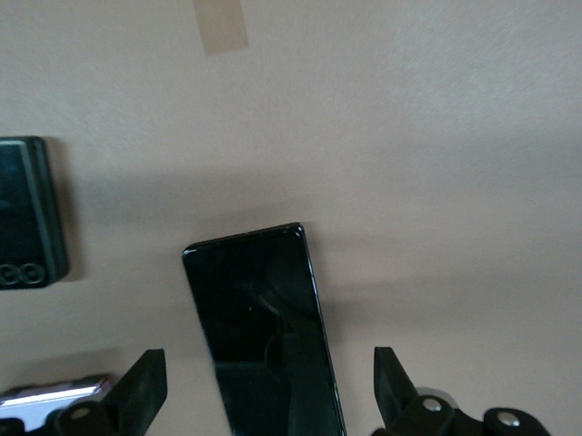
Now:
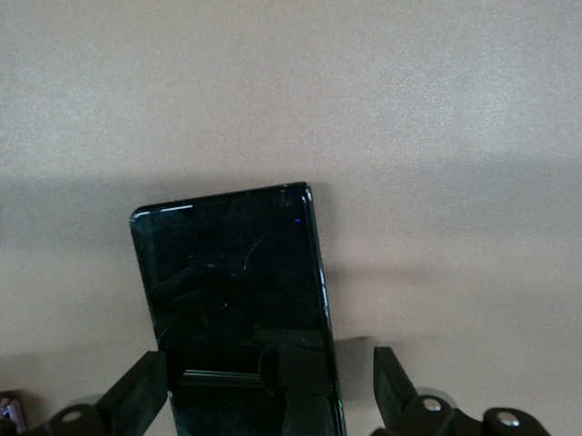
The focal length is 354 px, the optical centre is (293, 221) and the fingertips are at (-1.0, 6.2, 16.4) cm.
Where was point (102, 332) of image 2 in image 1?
[165, 330]
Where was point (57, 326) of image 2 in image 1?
[133, 327]
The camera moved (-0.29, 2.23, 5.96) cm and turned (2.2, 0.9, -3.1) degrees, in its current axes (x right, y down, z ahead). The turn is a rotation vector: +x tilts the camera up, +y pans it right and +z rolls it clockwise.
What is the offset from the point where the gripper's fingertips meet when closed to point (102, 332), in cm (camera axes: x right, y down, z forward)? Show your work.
Same point in image 1: (165, 330)
Lens distortion: small
With the camera's turn undone = (165, 330) rotated by (-2.2, -0.9, 3.1) degrees = (151, 338)
Parallax in x = 151 - 102 = 49 px
Pixels from centre = 151 - 293 = -142 px
Depth = (focal length * move right - pixels from centre * move ahead) / parallax = (354 * (-0.29) - (-142) * 5.96) / 49 = (-102.66 - (-846.32)) / 49 = 743.66 / 49 = 15.2 cm
Right of the camera = (x - centre x) * depth / focal length = (102 - 293) * 15.2 / 354 = -8.2 cm
Down from the camera = (y - centre y) * depth / focal length = (332 - 221) * 15.2 / 354 = 4.8 cm
From the fingertips = (right, down, depth) - fingertips = (-8.2, 4.8, 15.2) - (-1.0, 6.2, 16.4) = (-7.2, -1.4, -1.2) cm
Would the fingertips close on that exact spot? no
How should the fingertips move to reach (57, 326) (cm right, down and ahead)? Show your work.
Same point in image 1: (133, 327)
Lens distortion: small
With the camera's turn undone = (133, 327) rotated by (-2.2, -0.9, 3.1) degrees = (118, 334)
Parallax in x = 118 - 57 = 61 px
Pixels from centre = 118 - 293 = -175 px
Depth = (focal length * move right - pixels from centre * move ahead) / parallax = (354 * (-0.29) - (-175) * 5.96) / 61 = (-102.66 - (-1043)) / 61 = 940.34 / 61 = 15.4 cm
Right of the camera = (x - centre x) * depth / focal length = (57 - 293) * 15.4 / 354 = -10.3 cm
Down from the camera = (y - centre y) * depth / focal length = (326 - 221) * 15.4 / 354 = 4.6 cm
From the fingertips = (right, down, depth) - fingertips = (-10.3, 4.6, 15.4) - (-1.0, 6.2, 16.4) = (-9.3, -1.6, -1.0) cm
Would the fingertips close on that exact spot? no
